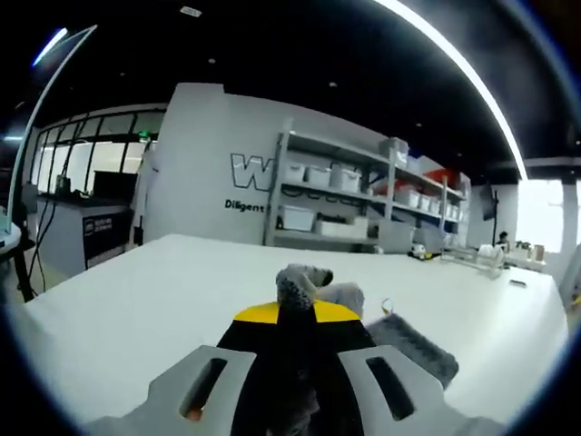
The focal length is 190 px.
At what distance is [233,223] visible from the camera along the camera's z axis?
8.186 ft

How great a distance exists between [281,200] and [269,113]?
4.363 ft

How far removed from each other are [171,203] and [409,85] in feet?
11.57

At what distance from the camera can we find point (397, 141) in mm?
2464

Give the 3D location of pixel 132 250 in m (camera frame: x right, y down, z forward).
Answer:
(-0.518, 0.105, 0.449)

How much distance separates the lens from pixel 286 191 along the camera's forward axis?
8.705 feet

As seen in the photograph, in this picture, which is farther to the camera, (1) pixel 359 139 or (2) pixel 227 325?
(1) pixel 359 139

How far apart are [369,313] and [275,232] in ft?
5.80

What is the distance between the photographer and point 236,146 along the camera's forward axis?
95.87 inches

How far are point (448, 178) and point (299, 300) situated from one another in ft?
17.66

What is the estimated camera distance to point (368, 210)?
2989 millimetres

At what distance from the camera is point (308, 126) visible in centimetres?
272.6

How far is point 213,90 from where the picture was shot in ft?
7.17

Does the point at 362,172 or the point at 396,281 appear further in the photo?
the point at 362,172

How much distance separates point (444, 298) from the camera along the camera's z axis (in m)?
0.41

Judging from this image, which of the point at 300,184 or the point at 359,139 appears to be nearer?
the point at 300,184

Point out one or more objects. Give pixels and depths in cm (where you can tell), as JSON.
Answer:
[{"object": "pinched grey cloth", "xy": [304, 289]}, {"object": "towel", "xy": [412, 347], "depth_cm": 17.9}]

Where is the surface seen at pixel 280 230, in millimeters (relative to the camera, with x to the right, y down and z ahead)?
(-171, 150, 2241)
